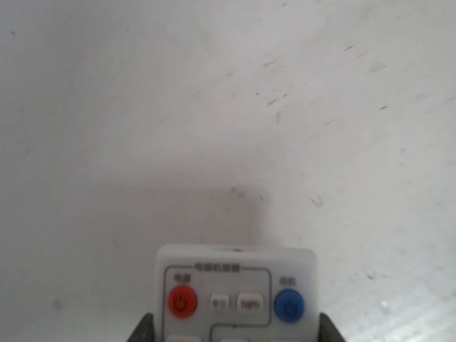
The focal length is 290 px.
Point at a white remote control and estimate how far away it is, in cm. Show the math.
Location: (237, 313)
Edge pixels: (155, 335), (317, 335)
Span in the image = 317 - 155 = 162 px
Physical span ≈ 4.5 cm
Depth = focal length × physical span / span in the image = 290 × 4.5 / 162 = 8.1 cm
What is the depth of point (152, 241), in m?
0.12
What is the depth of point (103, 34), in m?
0.13
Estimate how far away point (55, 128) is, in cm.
12.6
